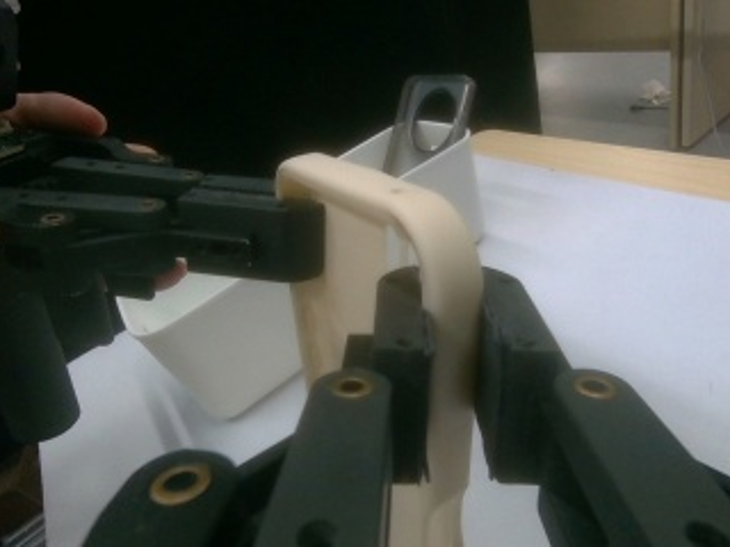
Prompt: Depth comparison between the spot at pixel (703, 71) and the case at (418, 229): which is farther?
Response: the spot at pixel (703, 71)

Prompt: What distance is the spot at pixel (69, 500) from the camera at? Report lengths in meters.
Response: Depth: 0.345 meters.

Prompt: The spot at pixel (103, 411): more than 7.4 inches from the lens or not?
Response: yes

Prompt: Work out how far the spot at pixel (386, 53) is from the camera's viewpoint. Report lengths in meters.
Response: Depth: 1.061 meters.

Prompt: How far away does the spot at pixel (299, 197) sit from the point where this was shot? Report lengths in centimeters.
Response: It's 14.5 centimeters away.

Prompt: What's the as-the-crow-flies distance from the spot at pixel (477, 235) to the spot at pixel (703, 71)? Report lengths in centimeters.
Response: Roughly 166.2 centimeters in a straight line.

